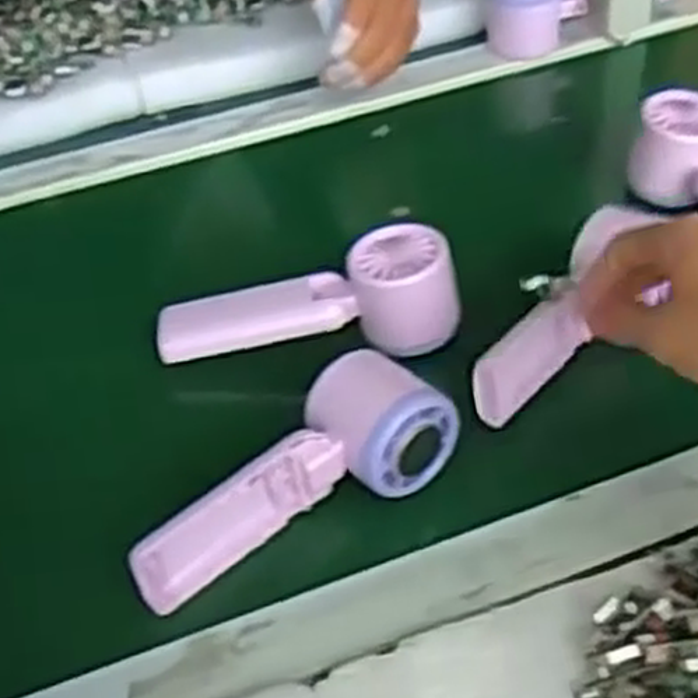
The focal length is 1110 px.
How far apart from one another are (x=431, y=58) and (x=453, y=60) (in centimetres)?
2.0

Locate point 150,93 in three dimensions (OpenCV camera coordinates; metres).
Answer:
(-0.149, -0.192, 0.828)

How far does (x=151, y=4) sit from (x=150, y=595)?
0.53 m

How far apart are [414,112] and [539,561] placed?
462 mm

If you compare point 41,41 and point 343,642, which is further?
point 41,41

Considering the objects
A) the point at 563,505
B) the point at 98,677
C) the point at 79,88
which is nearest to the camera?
the point at 98,677

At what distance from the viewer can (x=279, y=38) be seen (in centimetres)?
86.4

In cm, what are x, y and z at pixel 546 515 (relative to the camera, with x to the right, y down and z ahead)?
(9.0, 7.6, 51.2)

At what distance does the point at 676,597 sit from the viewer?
461 mm

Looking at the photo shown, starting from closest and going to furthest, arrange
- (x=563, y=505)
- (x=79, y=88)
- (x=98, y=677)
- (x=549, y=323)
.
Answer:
1. (x=98, y=677)
2. (x=563, y=505)
3. (x=549, y=323)
4. (x=79, y=88)

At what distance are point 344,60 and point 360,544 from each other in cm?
34.2

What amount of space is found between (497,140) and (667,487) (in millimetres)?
399

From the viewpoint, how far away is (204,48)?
852mm

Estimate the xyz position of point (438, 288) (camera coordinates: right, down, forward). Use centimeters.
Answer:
(4.8, -3.3, 60.3)

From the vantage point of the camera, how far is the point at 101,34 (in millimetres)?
843

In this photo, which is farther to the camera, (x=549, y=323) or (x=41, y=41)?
(x=41, y=41)

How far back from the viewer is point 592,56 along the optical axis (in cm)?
88.9

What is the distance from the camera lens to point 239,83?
84.7 cm

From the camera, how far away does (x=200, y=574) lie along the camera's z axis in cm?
50.9

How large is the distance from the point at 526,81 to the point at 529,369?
343mm

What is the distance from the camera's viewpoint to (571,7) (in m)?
0.85

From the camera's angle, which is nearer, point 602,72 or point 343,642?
point 343,642

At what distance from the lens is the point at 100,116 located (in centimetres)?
82.6
